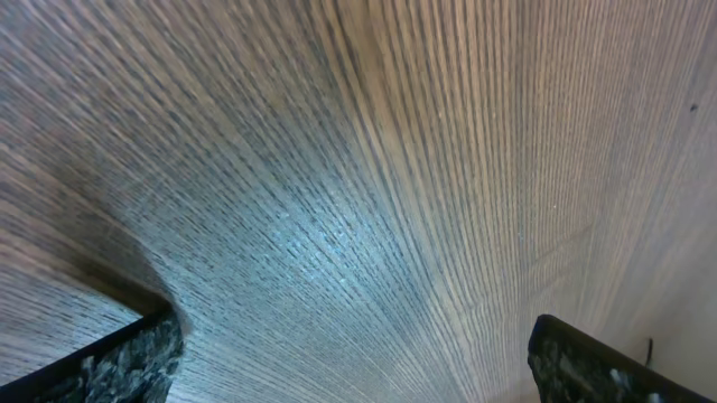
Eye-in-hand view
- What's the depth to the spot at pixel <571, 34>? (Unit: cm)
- 10.7 centimeters
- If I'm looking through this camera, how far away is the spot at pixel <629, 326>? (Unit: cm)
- 40.1 centimeters
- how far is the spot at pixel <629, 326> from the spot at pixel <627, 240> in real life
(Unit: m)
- 0.237 meters
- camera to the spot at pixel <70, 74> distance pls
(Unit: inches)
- 2.4 inches
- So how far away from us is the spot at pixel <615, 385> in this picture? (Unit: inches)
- 2.6 inches
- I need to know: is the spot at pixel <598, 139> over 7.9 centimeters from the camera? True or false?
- true
